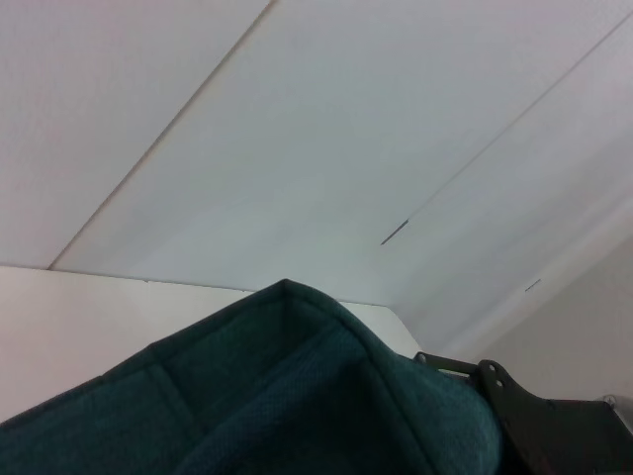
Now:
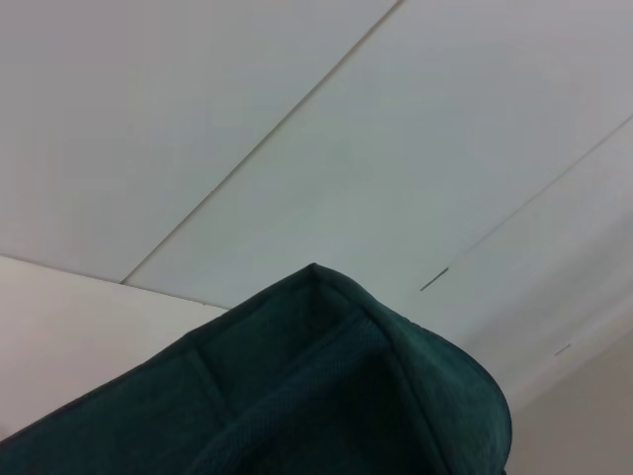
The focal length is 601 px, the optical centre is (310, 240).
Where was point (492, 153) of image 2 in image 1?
[444, 103]
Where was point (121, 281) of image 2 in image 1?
[48, 267]
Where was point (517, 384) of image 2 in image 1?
[487, 321]
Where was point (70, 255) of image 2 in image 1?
out of view
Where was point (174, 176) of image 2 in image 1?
[88, 154]
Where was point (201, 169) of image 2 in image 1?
[118, 144]
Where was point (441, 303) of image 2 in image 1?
[404, 255]
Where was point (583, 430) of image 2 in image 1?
[552, 361]
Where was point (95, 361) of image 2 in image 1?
[17, 361]
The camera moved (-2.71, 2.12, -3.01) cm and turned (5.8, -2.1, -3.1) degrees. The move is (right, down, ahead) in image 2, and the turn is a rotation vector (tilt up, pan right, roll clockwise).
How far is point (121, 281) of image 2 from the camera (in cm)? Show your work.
In image 1: (48, 267)
Lens distortion: small
With the camera's turn undone = (48, 267) rotated by (-5.8, 2.1, 3.1) degrees = (69, 314)
Shift in x = 69 − 121 = -52 px
Pixels from centre = 69 − 310 = -241 px
Depth = (focal length × move right − pixels from centre × move ahead) / shift = (601 × (-2.71) − (-241) × (-3.01)) / (-52) = (-1628.71 − 725.41) / (-52) = -2354.12 / (-52) = 45.3 cm
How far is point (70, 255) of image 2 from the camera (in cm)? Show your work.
In image 1: out of view, so can't triangulate
Depth by eye ≈ 41.7 cm
